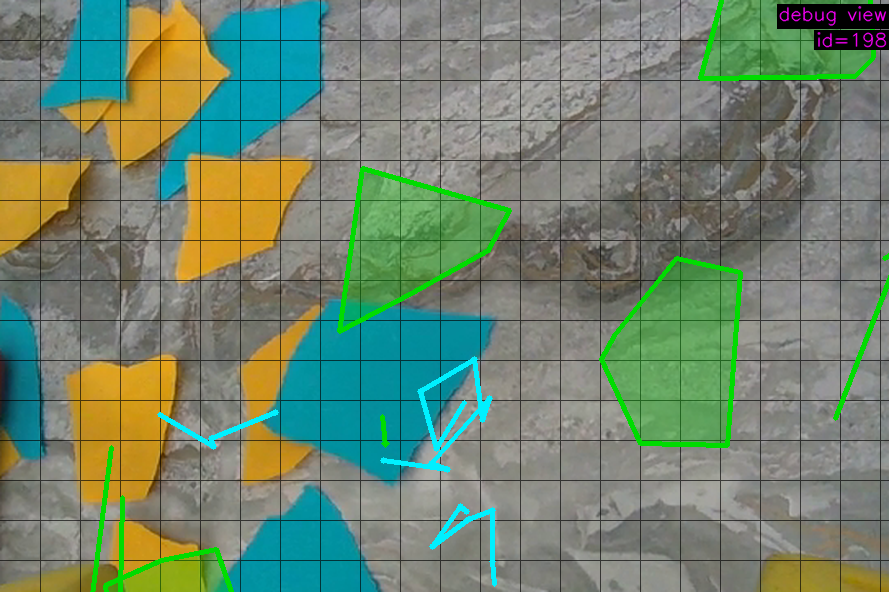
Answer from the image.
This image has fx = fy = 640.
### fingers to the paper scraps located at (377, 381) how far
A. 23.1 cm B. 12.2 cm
B

